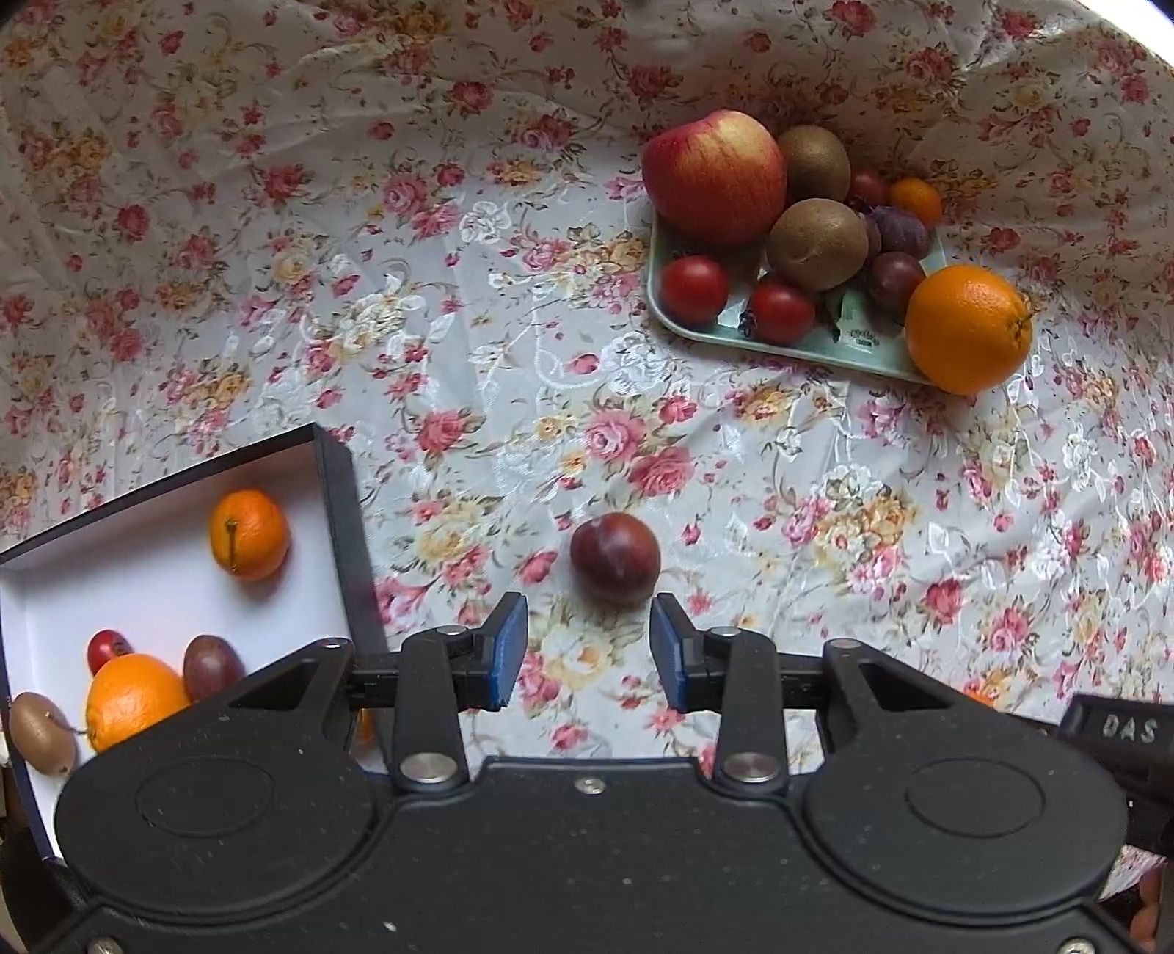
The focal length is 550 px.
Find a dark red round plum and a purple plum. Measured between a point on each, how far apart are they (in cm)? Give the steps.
Dark red round plum: at (615, 558), depth ≈ 21.0 cm
Purple plum: at (211, 666), depth ≈ 19.5 cm
Offset in the image plane ≈ 19.1 cm
Depth offset = 21.0 − 19.5 = 1.5 cm
Total distance = √(offset in the image plane² + depth offset²) = √(19.1² + 1.5²) = 19.2 cm
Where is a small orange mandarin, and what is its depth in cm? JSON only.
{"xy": [248, 534], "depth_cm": 20.6}
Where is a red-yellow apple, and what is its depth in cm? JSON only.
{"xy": [714, 176], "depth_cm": 22.2}
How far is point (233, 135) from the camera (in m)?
0.226
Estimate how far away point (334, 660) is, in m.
0.086
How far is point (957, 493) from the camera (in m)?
0.243
